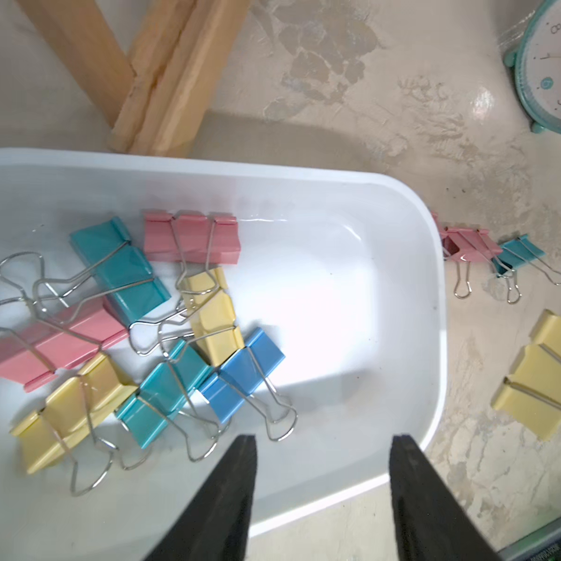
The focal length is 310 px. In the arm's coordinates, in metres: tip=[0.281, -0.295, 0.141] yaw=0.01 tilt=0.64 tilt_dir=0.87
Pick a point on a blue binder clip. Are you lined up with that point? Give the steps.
Blue binder clip: pixel (230, 388)
Spot straight below the gripper: (249, 360)
Error right in the picture ≈ -0.012 m
Error up in the picture ≈ -0.014 m
Picture right, in the arm's axes = (cos(yaw), sin(yaw)) = (cos(0.01), sin(0.01)) = (1.000, 0.010)
Picture up, in the arm's axes = (-sin(yaw), cos(yaw)) = (-0.010, 1.000)
Move = error right × picture right + error up × picture up = -0.012 × (1.000, 0.010) + (-0.014) × (-0.010, 1.000) = (-0.012, -0.014) m
Target = tip + move = (0.281, -0.295) + (-0.012, -0.014) = (0.269, -0.309) m
Distance to move = √((-0.012)² + (-0.014)²) = 0.018 m
Lined up (within 0.02 m)? 0.018 < 0.02, so yes
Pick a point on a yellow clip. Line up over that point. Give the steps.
Yellow clip: pixel (108, 388)
Spot straight below the gripper: (249, 360)
Error right in the picture ≈ -0.072 m
Error up in the picture ≈ -0.004 m
Picture right, in the arm's axes = (cos(yaw), sin(yaw)) = (cos(0.01), sin(0.01)) = (1.000, 0.010)
Picture up, in the arm's axes = (-sin(yaw), cos(yaw)) = (-0.010, 1.000)
Move = error right × picture right + error up × picture up = -0.072 × (1.000, 0.010) + (-0.004) × (-0.010, 1.000) = (-0.072, -0.005) m
Target = tip + move = (0.281, -0.295) + (-0.072, -0.005) = (0.209, -0.300) m
Distance to move = √((-0.072)² + (-0.005)²) = 0.072 m
Lined up to begin with (within 0.02 m)? 0.072 ≥ 0.02, so no
